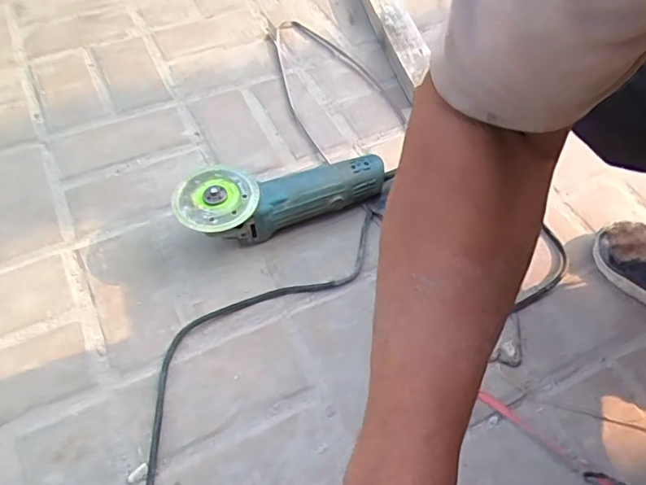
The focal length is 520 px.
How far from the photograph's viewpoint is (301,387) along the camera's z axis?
58.3 cm

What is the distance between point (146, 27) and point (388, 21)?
0.446 metres

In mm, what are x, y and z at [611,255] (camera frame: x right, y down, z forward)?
(367, 17, 659)

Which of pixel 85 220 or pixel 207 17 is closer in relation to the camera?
pixel 85 220

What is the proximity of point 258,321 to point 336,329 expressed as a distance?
0.309 feet

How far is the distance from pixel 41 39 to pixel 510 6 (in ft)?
3.132

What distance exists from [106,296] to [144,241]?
8.8 cm

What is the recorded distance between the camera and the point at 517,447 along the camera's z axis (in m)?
0.555

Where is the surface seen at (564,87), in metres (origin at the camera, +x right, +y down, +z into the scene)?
(0.114, -0.073, 0.244)

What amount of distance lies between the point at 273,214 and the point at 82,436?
324mm

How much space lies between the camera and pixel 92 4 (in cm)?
100.9

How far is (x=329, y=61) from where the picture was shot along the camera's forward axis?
923 mm

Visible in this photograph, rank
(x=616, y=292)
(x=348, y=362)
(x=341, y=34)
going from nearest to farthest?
1. (x=348, y=362)
2. (x=616, y=292)
3. (x=341, y=34)

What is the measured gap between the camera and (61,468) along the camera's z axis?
0.525 m

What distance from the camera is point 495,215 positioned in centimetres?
28.1

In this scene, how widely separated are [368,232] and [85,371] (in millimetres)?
381

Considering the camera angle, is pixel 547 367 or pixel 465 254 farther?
pixel 547 367

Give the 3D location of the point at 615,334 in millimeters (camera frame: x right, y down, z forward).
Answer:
(352, 111, 623)

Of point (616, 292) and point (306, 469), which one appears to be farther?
point (616, 292)

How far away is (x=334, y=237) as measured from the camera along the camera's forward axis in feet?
2.281

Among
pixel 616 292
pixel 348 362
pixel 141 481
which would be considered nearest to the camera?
pixel 141 481

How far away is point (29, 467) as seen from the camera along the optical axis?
1.720 feet

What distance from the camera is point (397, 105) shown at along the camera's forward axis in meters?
0.839
